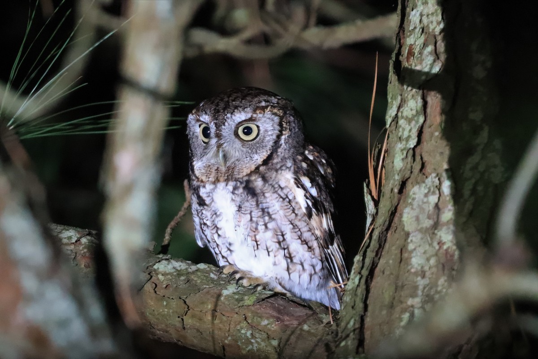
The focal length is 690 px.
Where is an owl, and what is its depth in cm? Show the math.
Pixel: (264, 195)
Edge pixels: (219, 95), (335, 308)
Span in the image = sqrt((335 - 219)^2 + (308 - 95)^2) = 243 px
Real span ≈ 19.0 cm
Distance = focal length * real span / span in the image = 690 * 19.0 / 243 = 54.0 cm
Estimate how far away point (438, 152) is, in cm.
37.1
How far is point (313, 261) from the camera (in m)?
0.542
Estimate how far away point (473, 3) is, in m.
0.359
